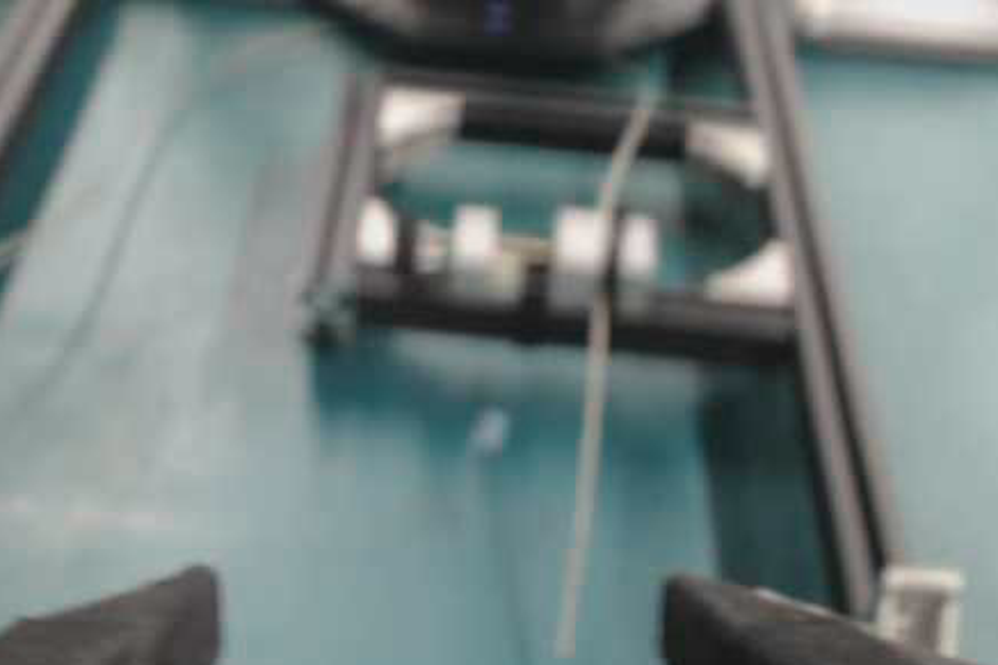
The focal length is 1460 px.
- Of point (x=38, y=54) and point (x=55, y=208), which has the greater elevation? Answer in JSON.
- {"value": "point (x=38, y=54)"}
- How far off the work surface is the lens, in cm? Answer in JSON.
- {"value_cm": 31.7}
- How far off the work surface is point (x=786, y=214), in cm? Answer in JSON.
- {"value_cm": 3.2}
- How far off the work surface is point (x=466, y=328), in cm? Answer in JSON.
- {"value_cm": 1.7}
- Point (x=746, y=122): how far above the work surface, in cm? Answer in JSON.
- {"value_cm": 3.5}
